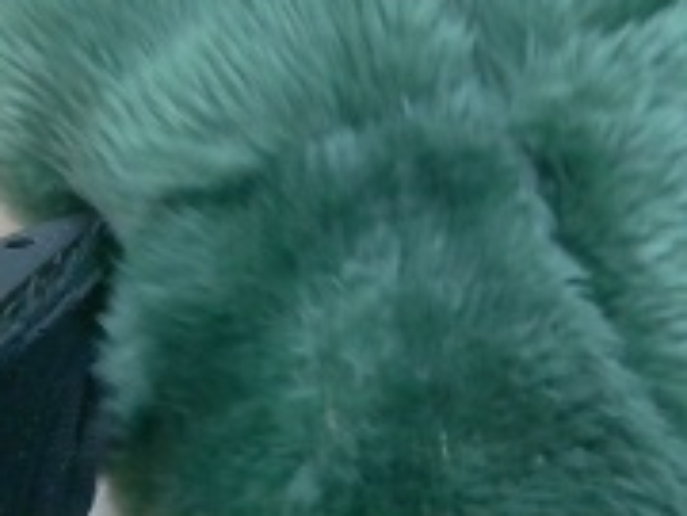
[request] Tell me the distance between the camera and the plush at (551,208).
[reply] The plush at (551,208) is at a depth of 68 mm.
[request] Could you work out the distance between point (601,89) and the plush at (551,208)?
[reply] Point (601,89) and the plush at (551,208) sit about 12 mm from each other.
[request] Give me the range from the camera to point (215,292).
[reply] Point (215,292) sits 67 mm from the camera.
